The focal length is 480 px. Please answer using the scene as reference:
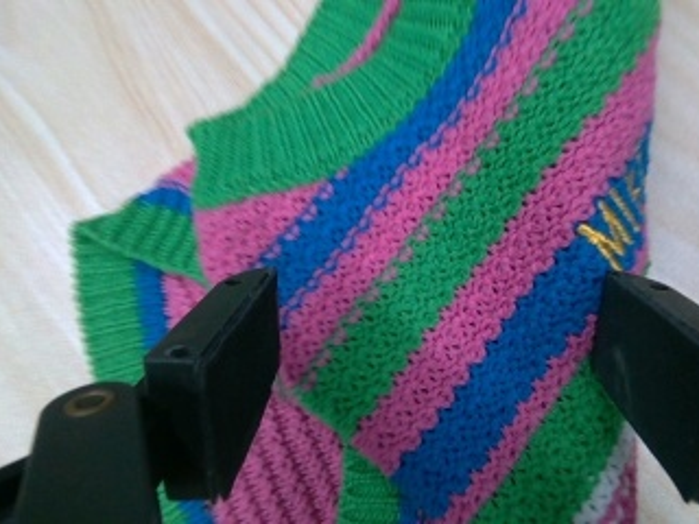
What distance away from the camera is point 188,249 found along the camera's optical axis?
0.136 meters

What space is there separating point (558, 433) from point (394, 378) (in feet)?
0.107

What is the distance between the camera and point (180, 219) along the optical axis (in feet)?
0.453

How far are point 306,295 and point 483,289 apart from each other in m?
0.036

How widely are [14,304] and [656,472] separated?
0.601ft

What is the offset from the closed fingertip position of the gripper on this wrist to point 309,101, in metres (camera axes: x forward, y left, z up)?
(0.008, 0.028, 0.046)

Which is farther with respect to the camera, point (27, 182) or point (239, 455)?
point (27, 182)

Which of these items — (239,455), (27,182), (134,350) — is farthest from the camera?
(27,182)

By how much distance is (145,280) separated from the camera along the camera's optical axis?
141mm

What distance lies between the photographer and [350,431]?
96mm

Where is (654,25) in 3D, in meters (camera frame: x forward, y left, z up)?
(0.089, -0.061, 0.047)

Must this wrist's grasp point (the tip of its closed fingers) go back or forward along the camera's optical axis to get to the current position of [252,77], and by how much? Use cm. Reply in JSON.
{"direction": "forward", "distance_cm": 4.1}

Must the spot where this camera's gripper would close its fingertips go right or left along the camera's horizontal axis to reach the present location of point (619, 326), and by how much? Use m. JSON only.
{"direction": "right", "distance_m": 0.029}

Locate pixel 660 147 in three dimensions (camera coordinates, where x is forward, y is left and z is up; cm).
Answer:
(12.6, -8.7, 3.2)

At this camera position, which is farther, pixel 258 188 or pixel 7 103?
pixel 7 103

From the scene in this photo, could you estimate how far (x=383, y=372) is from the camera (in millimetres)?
95

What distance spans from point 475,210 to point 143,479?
7.1cm

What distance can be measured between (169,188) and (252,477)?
0.082 meters

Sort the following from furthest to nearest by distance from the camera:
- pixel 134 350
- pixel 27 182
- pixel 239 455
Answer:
pixel 27 182 → pixel 134 350 → pixel 239 455

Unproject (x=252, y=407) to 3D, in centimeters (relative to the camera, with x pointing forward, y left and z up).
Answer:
(8.3, 1.7, -2.5)

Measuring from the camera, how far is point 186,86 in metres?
0.156

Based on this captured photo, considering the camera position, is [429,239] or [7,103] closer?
[429,239]

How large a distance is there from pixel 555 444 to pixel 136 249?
118mm

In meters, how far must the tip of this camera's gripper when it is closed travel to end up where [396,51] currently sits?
0.057

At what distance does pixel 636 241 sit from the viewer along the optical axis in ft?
0.290

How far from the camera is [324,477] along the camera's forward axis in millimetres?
105

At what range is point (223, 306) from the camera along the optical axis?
81mm
